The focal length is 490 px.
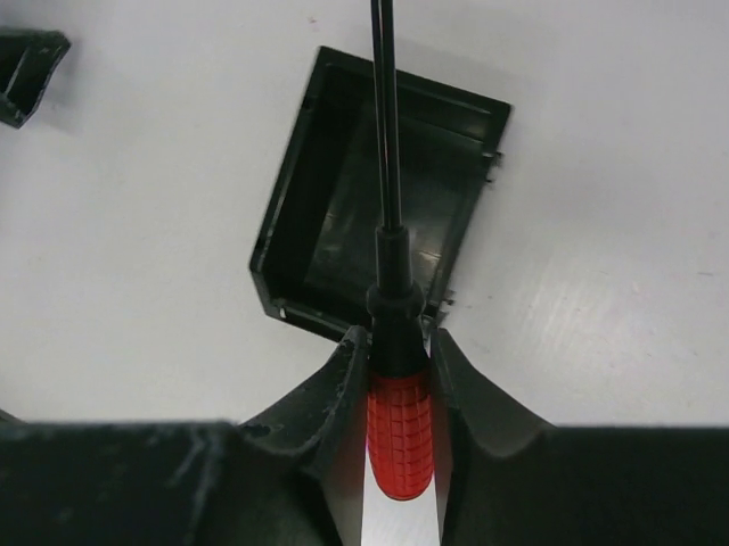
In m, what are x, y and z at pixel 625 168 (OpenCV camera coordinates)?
(0.178, -0.071, 0.320)

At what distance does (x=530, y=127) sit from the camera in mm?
335

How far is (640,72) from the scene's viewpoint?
314 millimetres

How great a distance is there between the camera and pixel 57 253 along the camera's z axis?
1.444 ft

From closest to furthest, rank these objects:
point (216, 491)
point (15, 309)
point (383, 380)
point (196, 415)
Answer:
point (216, 491) < point (383, 380) < point (196, 415) < point (15, 309)

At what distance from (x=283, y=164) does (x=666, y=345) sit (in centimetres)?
28.3

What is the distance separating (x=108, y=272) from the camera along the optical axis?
429 millimetres

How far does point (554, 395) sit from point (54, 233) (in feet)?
1.404

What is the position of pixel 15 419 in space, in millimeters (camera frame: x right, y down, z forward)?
(-308, 130, 459)

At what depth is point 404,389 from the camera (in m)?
0.130

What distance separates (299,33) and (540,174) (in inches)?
8.21

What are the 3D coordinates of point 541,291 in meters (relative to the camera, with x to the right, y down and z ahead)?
(0.126, 0.013, 0.338)

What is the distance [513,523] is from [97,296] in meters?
0.455

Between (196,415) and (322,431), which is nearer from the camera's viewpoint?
(322,431)

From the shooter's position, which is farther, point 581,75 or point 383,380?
point 581,75

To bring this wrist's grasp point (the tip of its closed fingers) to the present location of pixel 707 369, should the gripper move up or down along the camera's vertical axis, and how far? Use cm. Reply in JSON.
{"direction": "down", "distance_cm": 4.6}

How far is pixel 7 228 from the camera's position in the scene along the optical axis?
45.2 cm

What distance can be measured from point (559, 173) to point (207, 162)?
0.268m

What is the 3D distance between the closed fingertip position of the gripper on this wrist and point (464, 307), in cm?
21.3

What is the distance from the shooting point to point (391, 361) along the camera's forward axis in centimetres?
12.8

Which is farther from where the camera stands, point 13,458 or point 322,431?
point 322,431

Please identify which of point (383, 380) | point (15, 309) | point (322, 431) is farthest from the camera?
point (15, 309)

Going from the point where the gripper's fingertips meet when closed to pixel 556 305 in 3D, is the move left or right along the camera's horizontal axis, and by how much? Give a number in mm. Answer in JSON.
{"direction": "right", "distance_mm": 124}

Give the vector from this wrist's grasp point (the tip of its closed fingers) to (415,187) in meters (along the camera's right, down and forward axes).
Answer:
(0.025, -0.081, 0.204)

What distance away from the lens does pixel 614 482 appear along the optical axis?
3.0 centimetres

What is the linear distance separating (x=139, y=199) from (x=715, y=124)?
431 millimetres

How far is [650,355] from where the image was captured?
12.61 inches
